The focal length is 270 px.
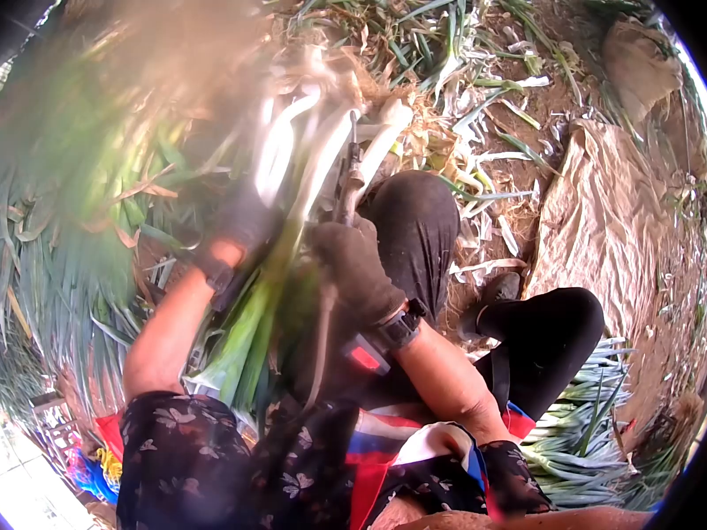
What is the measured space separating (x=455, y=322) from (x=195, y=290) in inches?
27.16

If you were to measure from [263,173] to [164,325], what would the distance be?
10.26 inches

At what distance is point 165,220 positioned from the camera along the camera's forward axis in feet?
1.45

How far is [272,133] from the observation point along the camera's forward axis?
1.235ft

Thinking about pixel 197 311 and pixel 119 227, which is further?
pixel 119 227

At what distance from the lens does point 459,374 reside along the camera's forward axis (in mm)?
288

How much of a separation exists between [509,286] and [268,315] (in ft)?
2.27

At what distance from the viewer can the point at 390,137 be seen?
40.1 cm

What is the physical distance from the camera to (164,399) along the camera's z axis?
0.611 ft

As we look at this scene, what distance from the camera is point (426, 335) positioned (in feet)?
0.97

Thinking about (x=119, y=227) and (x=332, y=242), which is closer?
(x=332, y=242)

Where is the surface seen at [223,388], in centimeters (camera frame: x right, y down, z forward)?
(-17.3, 17.2, 31.3)

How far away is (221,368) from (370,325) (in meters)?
0.20

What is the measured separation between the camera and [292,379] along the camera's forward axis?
0.38 meters

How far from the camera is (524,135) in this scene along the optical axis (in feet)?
2.38

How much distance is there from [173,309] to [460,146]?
82.8 cm

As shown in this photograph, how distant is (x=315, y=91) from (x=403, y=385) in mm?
462

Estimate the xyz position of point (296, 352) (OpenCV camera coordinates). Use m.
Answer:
(-0.087, 0.136, 0.398)

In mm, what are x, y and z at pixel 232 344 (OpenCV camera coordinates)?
(-149, 102, 306)

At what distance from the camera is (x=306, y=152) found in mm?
416
